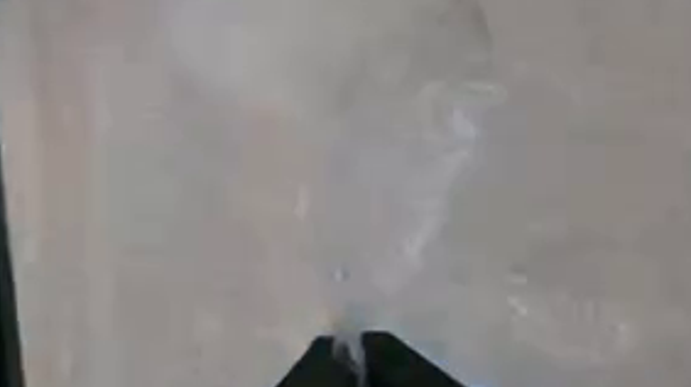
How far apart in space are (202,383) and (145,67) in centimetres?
12.1

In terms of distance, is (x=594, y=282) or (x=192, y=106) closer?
(x=594, y=282)

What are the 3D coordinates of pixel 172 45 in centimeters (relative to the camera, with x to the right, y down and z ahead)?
(-6.5, -5.5, 29.3)

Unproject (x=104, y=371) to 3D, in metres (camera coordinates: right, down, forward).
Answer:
(-0.082, 0.060, 0.261)

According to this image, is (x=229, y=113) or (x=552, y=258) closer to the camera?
(x=552, y=258)

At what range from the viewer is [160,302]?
0.262 m

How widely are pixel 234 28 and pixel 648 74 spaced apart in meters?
0.139

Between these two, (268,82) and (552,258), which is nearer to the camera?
(552,258)

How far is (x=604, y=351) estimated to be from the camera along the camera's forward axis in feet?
0.706

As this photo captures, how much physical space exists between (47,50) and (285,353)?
0.164m

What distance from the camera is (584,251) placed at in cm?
22.4

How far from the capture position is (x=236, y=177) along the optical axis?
0.267 meters

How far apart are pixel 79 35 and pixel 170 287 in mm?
115

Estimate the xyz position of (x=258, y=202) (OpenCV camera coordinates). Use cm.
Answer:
(-2.9, 0.3, 26.2)

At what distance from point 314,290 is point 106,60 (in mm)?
128

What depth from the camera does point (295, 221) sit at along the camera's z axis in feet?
0.837

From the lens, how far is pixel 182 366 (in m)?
0.252

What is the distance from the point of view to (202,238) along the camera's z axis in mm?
264

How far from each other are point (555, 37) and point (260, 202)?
105mm

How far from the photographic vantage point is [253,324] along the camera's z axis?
0.249 metres

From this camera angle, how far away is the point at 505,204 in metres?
0.236
